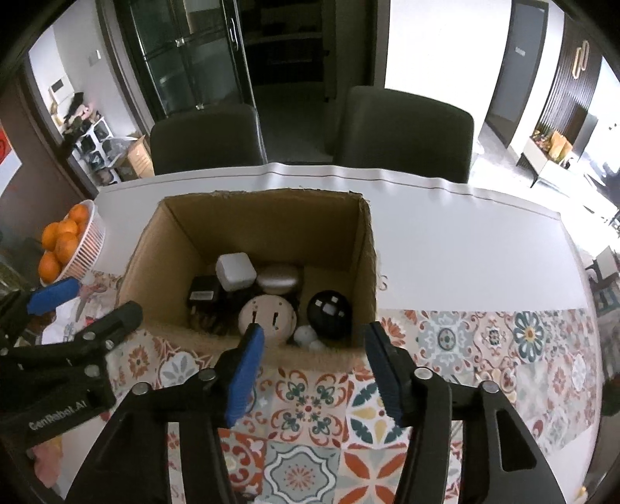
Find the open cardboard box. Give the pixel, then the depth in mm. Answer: x=171, y=248, 264 mm
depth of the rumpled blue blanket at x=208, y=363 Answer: I can't find the rumpled blue blanket in this picture.
